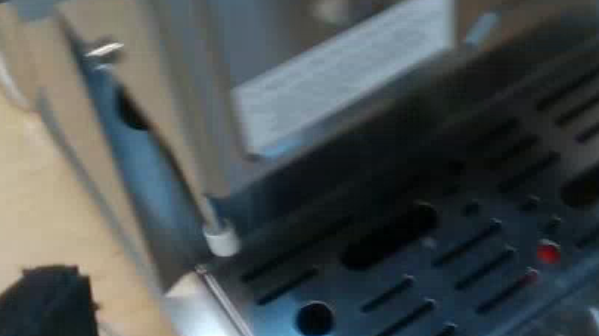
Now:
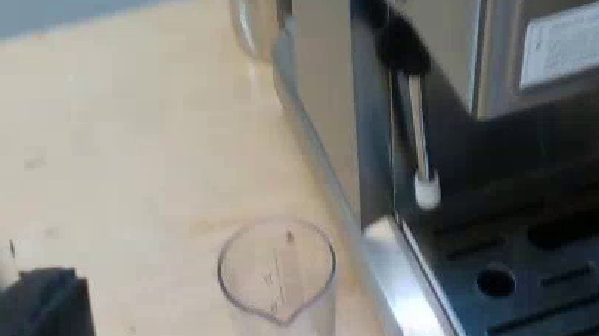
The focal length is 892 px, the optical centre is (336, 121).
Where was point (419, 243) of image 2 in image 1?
[228, 293]
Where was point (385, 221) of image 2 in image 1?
[187, 277]
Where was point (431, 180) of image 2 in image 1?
[223, 229]
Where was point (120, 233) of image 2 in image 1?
out of view
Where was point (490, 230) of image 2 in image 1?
[300, 263]
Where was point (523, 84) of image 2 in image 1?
[249, 154]
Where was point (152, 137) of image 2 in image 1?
out of view
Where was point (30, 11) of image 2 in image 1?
out of view
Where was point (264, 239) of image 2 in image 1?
out of view
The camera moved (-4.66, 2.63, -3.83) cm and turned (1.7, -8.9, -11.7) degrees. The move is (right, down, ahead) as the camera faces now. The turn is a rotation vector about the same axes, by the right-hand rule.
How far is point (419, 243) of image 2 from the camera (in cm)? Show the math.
Match in image 1: (228, 293)
Lens distortion: small
Without the rotation = (228, 293) rotated by (-1.7, 8.9, 11.7) degrees = (331, 307)
Shift in x = 331 - 419 = -88 px
Pixels from centre = 331 - 336 = -5 px
Depth = (focal length × move right - pixels from centre × move ahead) / shift = (892 × (-4.66) - (-5) × (-3.83)) / (-88) = (-4156.72 - 19.15) / (-88) = -4175.87 / (-88) = 47.5 cm
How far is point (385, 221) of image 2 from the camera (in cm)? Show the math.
Match in image 1: (187, 277)
Lens distortion: small
Without the rotation = (187, 277) rotated by (-1.7, 8.9, 11.7) degrees = (295, 282)
Shift in x = 295 - 385 = -90 px
Pixels from centre = 295 - 336 = -41 px
Depth = (focal length × move right - pixels from centre × move ahead) / shift = (892 × (-4.66) - (-41) × (-3.83)) / (-90) = (-4156.72 - 157.03) / (-90) = -4313.75 / (-90) = 47.9 cm
